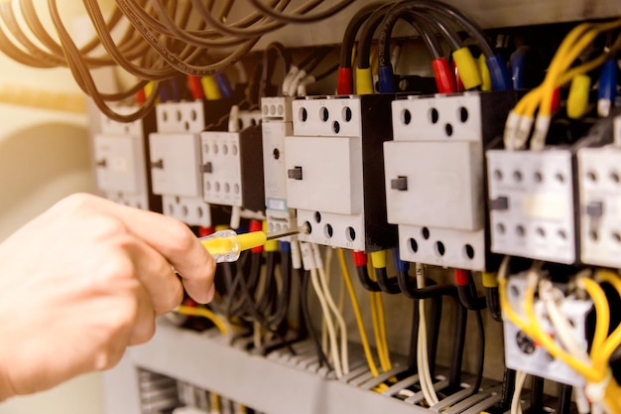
**In terms of depth, which comes first from the camera: the blue wire terminal at pixel (607, 86) or the yellow wire at pixel (357, 313)? Reply in plain English.**
The blue wire terminal, I think.

**depth of the white electrical wire at pixel (423, 346)
(in mm) Reply in plain English.**
Close to 994 millimetres.

**closest to cam between the surface at (7, 258) and the surface at (240, 218)? Reply in plain English.**
Closer: the surface at (7, 258)

**What's the z-distance of the screwdriver from the camera? (in mm) Reply in plain English.**
It's 882 millimetres away.

